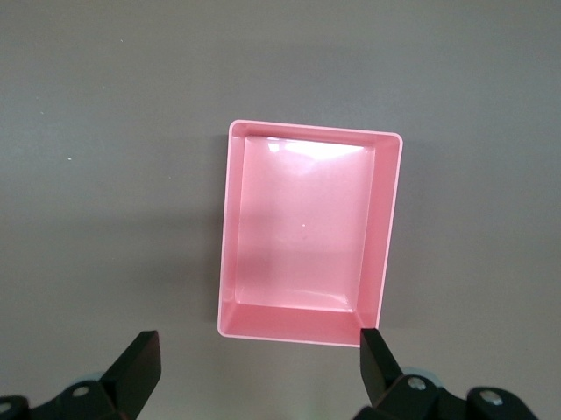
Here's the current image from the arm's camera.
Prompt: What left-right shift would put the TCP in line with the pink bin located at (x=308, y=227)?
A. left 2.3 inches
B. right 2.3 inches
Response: B

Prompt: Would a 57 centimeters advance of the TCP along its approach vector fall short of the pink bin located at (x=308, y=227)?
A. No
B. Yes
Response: A

